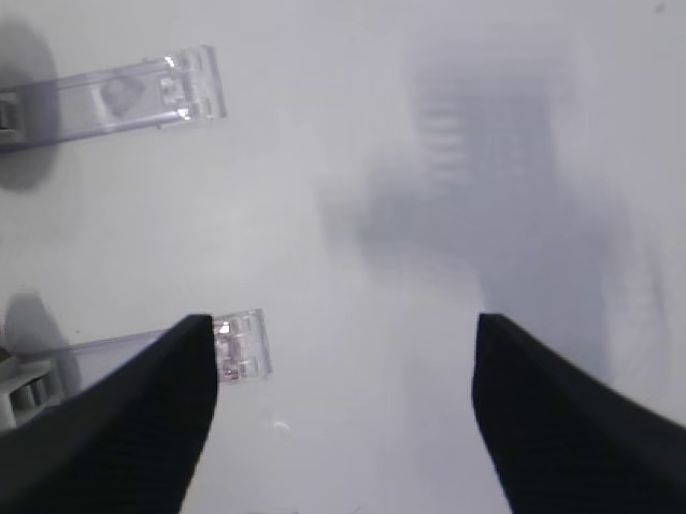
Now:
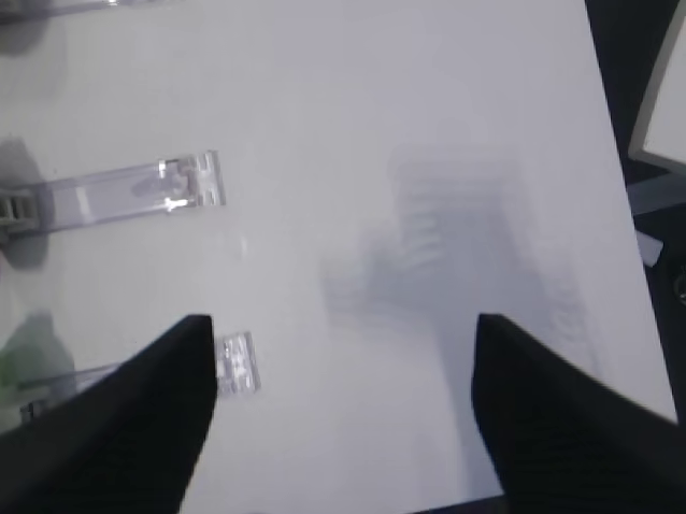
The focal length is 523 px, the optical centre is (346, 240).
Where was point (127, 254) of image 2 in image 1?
hidden
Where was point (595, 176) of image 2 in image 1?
out of view
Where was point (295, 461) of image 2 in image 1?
out of view
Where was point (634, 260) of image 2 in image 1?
out of view
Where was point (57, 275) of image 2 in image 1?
hidden
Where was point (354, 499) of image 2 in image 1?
out of view
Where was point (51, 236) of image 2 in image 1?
hidden
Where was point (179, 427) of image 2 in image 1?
on the gripper
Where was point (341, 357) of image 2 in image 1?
out of view
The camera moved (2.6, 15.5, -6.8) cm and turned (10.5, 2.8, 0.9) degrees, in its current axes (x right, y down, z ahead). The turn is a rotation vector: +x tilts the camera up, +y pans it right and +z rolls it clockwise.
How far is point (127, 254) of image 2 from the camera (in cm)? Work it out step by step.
In image 1: hidden, so can't triangulate
Depth ≈ 34.5 cm
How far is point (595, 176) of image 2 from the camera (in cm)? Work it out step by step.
In image 1: out of view, so can't triangulate
Depth ≈ 35.8 cm
